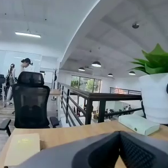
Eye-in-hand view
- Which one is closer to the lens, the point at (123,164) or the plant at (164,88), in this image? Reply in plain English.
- In the comparison between the point at (123,164) and the plant at (164,88), the closer to the camera is the plant at (164,88).
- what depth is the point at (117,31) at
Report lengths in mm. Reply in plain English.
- The distance between the lens and the point at (117,31) is 3248 mm.
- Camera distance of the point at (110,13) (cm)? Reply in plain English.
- The z-distance from the camera to the point at (110,13) is 242.9 cm.
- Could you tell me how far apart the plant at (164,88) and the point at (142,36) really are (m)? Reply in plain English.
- The distance from the plant at (164,88) to the point at (142,36) is 4.302 m.
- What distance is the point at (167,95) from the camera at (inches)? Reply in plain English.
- Measured from the camera, the point at (167,95) is 3.7 in away.
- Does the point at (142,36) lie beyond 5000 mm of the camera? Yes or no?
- No
